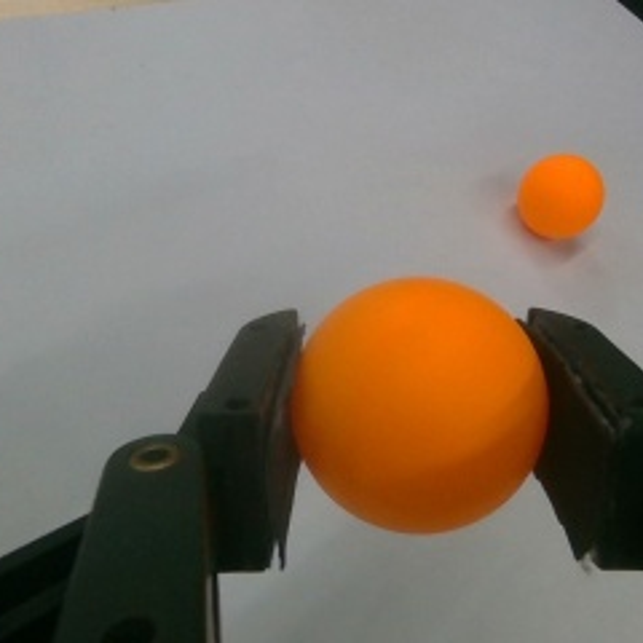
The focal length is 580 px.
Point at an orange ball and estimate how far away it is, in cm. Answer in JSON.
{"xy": [421, 400], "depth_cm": 6.8}
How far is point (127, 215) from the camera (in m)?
0.231
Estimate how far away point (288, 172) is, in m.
0.269
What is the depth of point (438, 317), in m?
0.072
